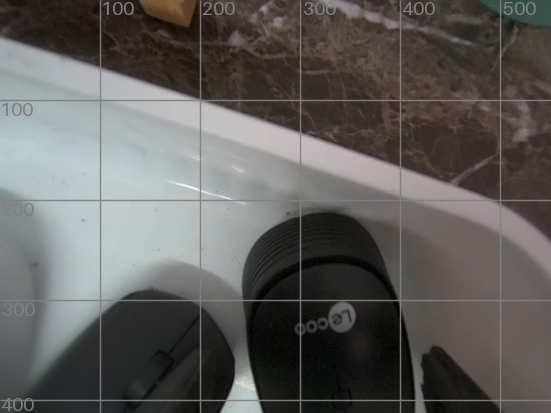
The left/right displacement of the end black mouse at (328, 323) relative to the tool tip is 0.4 cm to the right.
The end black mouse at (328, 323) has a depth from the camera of 9.3 cm.
